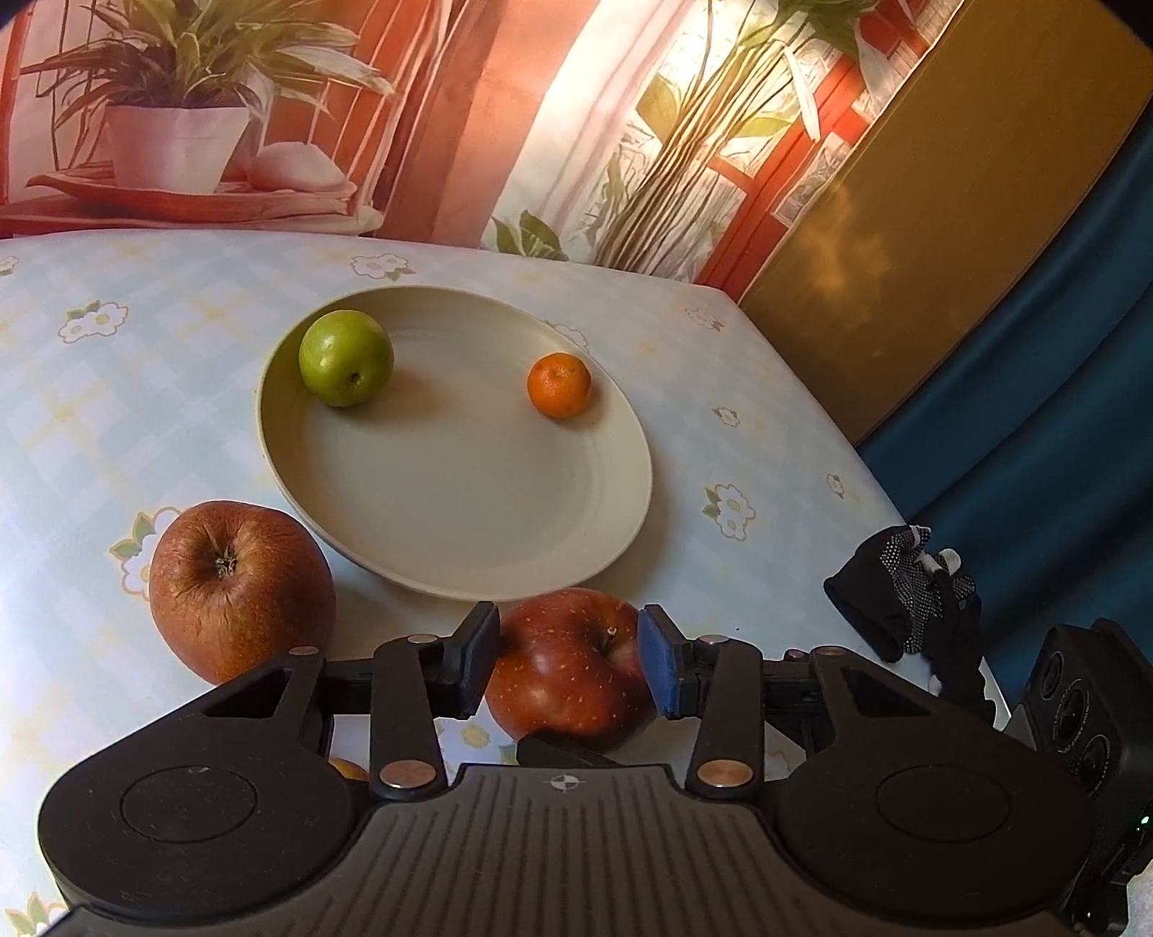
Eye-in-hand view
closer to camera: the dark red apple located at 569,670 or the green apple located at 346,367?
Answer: It looks like the dark red apple is nearer.
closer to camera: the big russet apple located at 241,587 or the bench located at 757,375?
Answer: It looks like the big russet apple is nearer.
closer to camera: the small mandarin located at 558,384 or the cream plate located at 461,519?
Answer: It looks like the cream plate is nearer.
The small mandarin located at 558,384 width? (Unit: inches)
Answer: Around 1.4 inches, I'd say.
